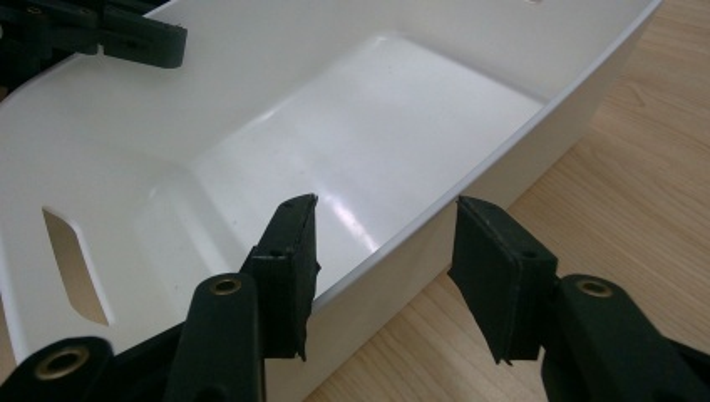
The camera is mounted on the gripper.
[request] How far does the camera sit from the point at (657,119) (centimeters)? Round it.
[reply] 22 centimeters
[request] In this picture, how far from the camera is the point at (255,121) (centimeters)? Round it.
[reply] 27 centimeters
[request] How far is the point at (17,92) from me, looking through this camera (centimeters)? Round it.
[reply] 18 centimeters
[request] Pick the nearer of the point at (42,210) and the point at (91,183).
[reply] The point at (42,210)
